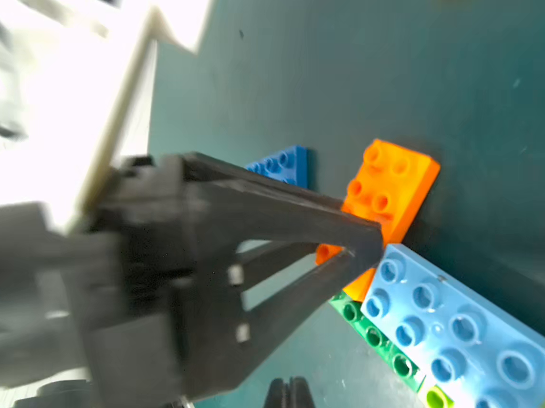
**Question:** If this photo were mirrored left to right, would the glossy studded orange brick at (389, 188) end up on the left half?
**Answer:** yes

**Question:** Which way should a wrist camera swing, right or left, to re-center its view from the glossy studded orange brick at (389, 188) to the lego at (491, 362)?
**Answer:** right

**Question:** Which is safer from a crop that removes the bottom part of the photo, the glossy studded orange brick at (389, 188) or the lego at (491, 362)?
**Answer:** the glossy studded orange brick

